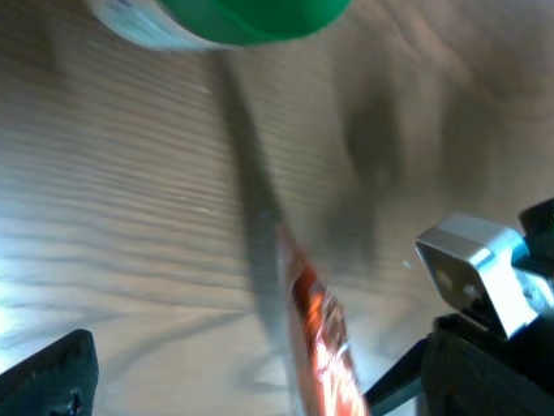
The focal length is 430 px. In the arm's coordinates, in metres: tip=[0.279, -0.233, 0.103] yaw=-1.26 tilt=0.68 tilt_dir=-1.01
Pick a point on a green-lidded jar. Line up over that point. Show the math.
Green-lidded jar: pixel (171, 7)
Where the gripper would land: (93, 218)
Offset right in the picture ≈ 0.006 m
Offset up in the picture ≈ 0.077 m
Picture right, in the arm's axes = (cos(yaw), sin(yaw)) = (cos(-1.26), sin(-1.26)) = (0.306, -0.952)
Picture up, in the arm's axes = (-sin(yaw), cos(yaw)) = (0.952, 0.306)
Move = offset right × picture right + offset up × picture up = 0.006 × (0.306, -0.952) + 0.077 × (0.952, 0.306) = (0.075, 0.018) m
New position = tip + move = (0.279, -0.233) + (0.075, 0.018) = (0.354, -0.215) m
Distance to move = √(0.075² + 0.018²) = 0.077 m
Already lined up (within 0.02 m)? 0.077 ≥ 0.02, so no
